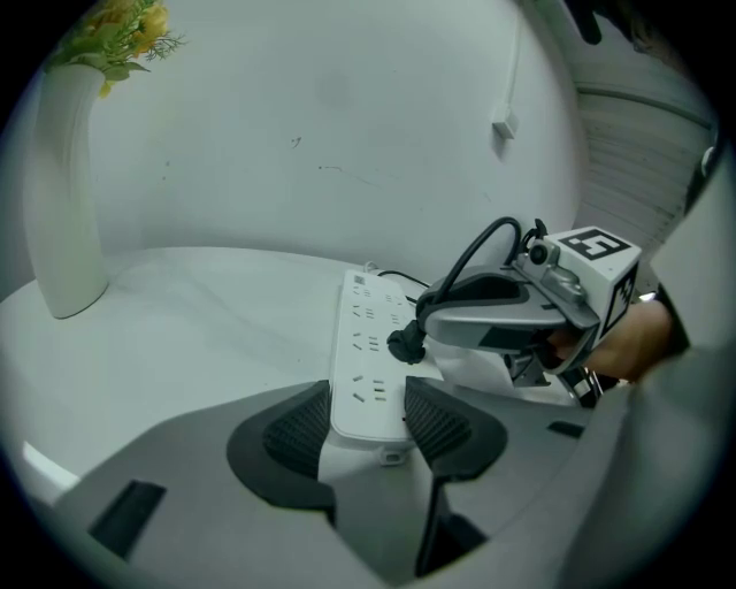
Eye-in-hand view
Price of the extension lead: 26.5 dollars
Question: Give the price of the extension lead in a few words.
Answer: 26.5 dollars

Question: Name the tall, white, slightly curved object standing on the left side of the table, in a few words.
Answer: a vase

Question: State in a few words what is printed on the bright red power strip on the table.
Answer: the power strip is white, not red

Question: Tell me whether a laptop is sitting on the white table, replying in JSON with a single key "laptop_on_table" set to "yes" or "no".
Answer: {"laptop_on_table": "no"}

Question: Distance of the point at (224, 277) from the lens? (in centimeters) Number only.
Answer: 19.3

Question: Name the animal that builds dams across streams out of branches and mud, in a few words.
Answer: the beaver

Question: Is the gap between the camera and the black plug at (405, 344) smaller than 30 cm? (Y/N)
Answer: Y

